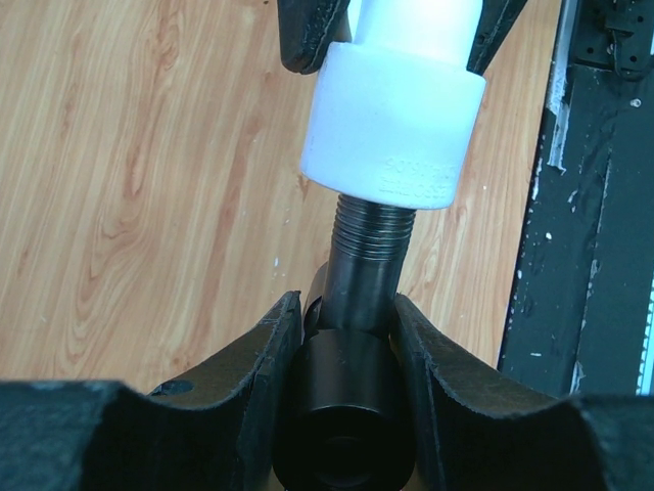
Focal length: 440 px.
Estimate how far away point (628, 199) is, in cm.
39.6
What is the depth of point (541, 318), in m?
0.389
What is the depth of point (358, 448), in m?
0.088
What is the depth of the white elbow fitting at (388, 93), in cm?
9.5
